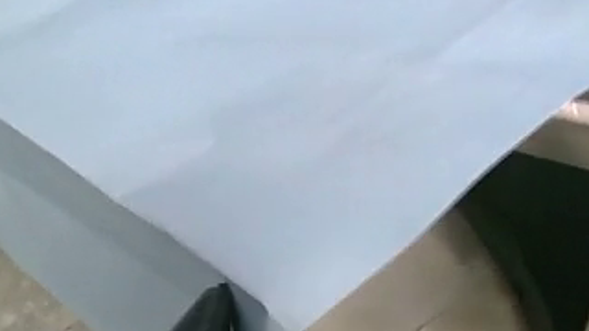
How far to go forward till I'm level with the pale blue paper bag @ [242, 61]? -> 6.7 centimeters
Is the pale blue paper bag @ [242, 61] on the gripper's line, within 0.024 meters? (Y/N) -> Y
